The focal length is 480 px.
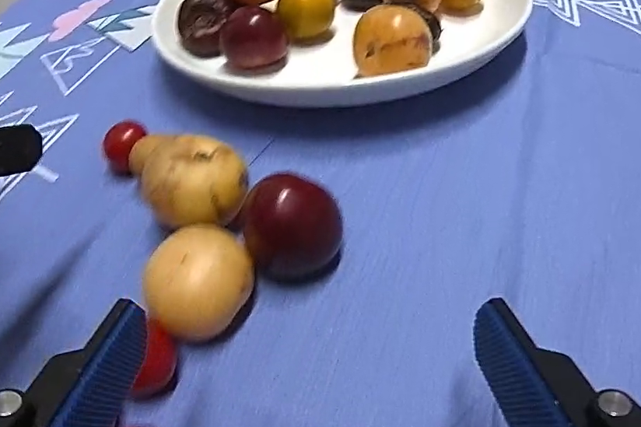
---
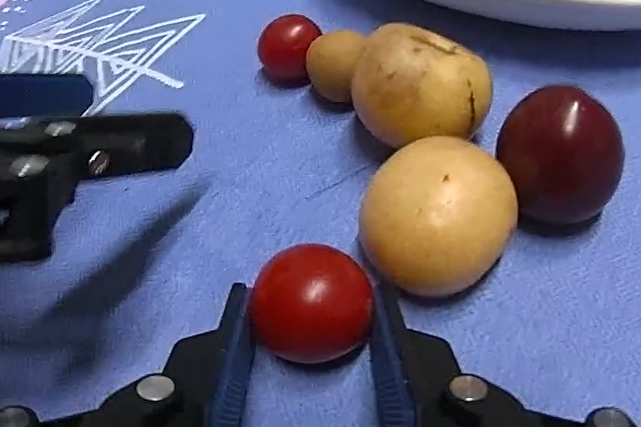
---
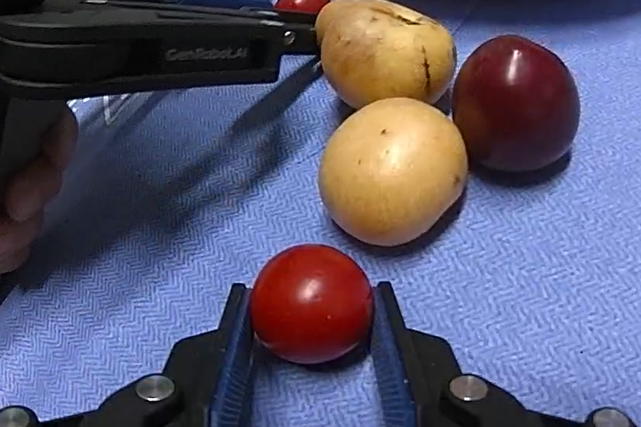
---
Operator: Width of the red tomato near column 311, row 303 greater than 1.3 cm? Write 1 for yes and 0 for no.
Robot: 1
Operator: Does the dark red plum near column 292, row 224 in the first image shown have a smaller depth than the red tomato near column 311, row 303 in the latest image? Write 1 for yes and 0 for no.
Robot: 0
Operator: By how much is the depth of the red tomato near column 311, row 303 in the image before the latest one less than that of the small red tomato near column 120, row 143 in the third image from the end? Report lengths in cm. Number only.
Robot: 13.1
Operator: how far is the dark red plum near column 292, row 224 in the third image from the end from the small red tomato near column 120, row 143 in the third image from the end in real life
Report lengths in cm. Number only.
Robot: 11.8
